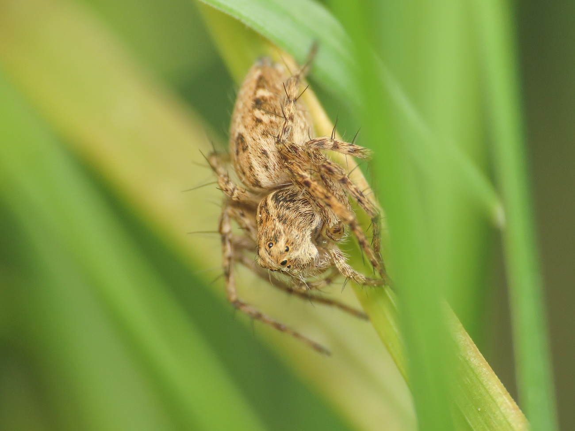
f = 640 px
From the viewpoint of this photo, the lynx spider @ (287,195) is 2.5 cm away.
